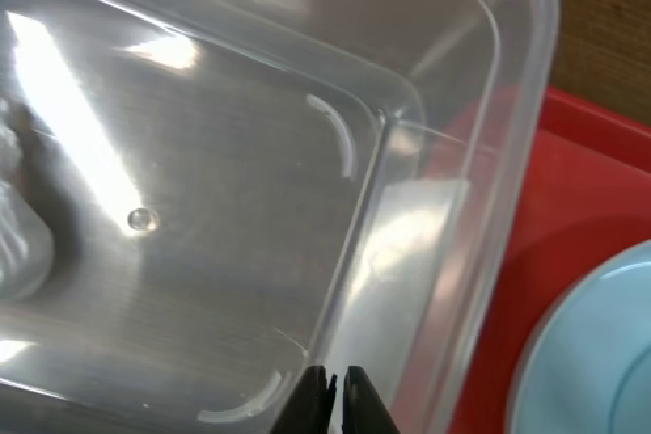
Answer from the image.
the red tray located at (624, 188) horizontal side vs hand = right
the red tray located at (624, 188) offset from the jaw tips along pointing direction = 5.1 inches
